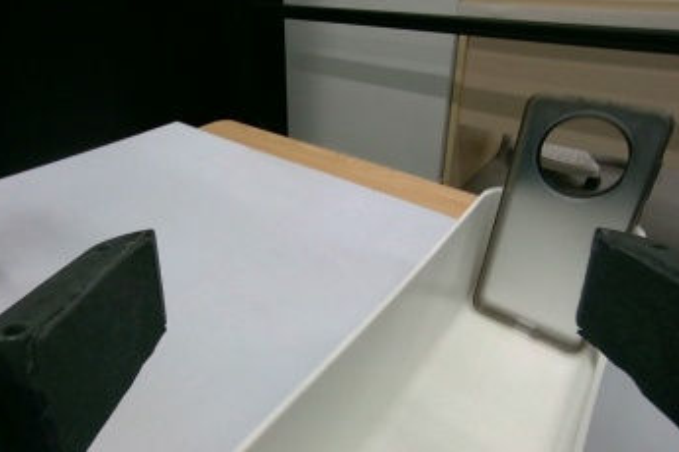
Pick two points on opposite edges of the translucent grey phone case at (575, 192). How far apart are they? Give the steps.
True size: about 16.3 cm
Edges: (533, 332), (603, 103)
Apparent size = sqrt((603 - 533)^2 + (332 - 103)^2) = 239 px
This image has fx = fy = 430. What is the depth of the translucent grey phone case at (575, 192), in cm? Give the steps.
Depth = focal length * true size / apparent size = 430 * 16.3 / 239 = 29.3 cm
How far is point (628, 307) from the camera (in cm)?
7.9
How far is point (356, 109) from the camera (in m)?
1.720
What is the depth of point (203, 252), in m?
0.409
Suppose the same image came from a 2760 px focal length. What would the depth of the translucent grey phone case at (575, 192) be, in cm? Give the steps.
Depth = focal length * true size / apparent size = 2760 * 16.3 / 239 = 188.2 cm
